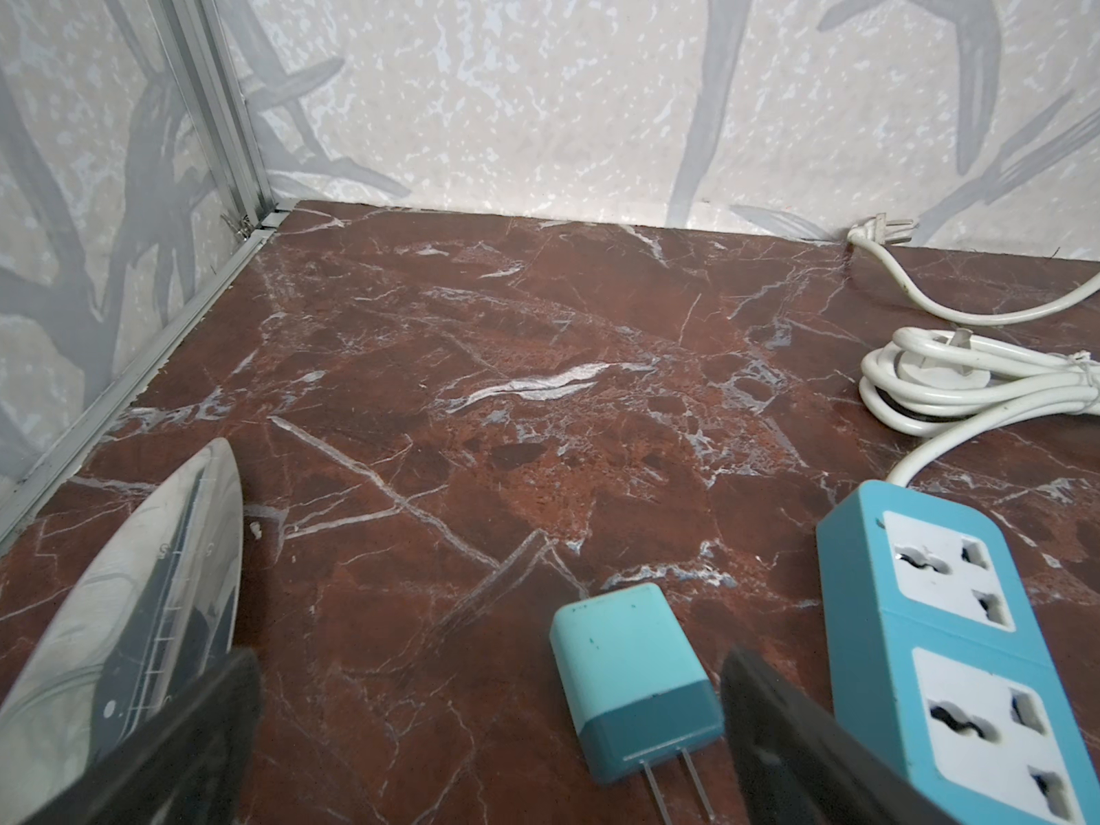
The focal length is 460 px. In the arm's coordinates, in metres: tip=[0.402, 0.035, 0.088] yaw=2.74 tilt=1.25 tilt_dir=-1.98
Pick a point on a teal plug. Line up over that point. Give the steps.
Teal plug: pixel (642, 700)
Spot straight below the gripper: (487, 763)
Gap right in the picture: about 0.046 m
Gap up in the picture: about 0.009 m
Picture right, in the arm's axes = (cos(yaw), sin(yaw)) = (cos(2.74), sin(2.74)) = (-0.920, 0.391)
Picture up, in the arm's axes = (-sin(yaw), cos(yaw)) = (-0.391, -0.920)
Move = gap right * picture right + gap up * picture up = 0.046 * (-0.920, 0.391) + 0.009 * (-0.391, -0.920) = (-0.046, 0.010) m
Target = tip + move = (0.402, 0.035) + (-0.046, 0.010) = (0.356, 0.045) m
Length of the move = sqrt((-0.046)^2 + 0.010^2) = 0.047 m
Lined up already (within 0.02 m)? 0.047 >= 0.02, so no
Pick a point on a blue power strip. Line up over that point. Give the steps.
Blue power strip: pixel (949, 697)
Spot straight below the gripper: (487, 763)
Gap right in the picture: about 0.137 m
Gap up in the picture: about 0.008 m
Picture right, in the arm's axes = (cos(yaw), sin(yaw)) = (cos(2.74), sin(2.74)) = (-0.920, 0.391)
Picture up, in the arm's axes = (-sin(yaw), cos(yaw)) = (-0.391, -0.920)
Move = gap right * picture right + gap up * picture up = 0.137 * (-0.920, 0.391) + 0.008 * (-0.391, -0.920) = (-0.129, 0.046) m
Target = tip + move = (0.402, 0.035) + (-0.129, 0.046) = (0.273, 0.081) m
Length of the move = sqrt((-0.129)^2 + 0.046^2) = 0.137 m
Lined up already (within 0.02 m)? 0.137 >= 0.02, so no
